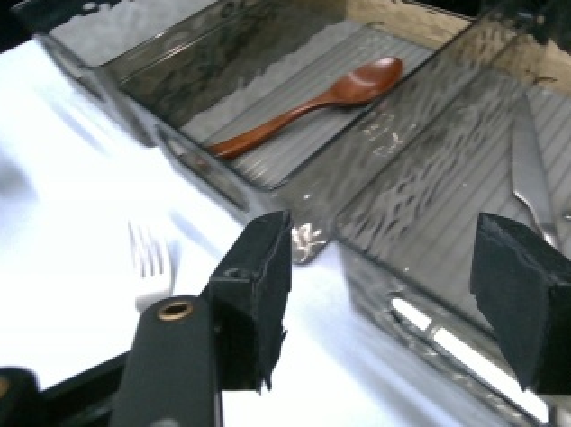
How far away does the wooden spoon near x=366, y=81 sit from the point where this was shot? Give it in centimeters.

31.0 cm

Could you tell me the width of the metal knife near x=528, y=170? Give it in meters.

0.022 m

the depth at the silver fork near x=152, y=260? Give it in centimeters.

25.5 cm

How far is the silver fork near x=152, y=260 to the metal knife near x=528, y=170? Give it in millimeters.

257 mm

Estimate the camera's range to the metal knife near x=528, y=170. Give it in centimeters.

26.2 cm

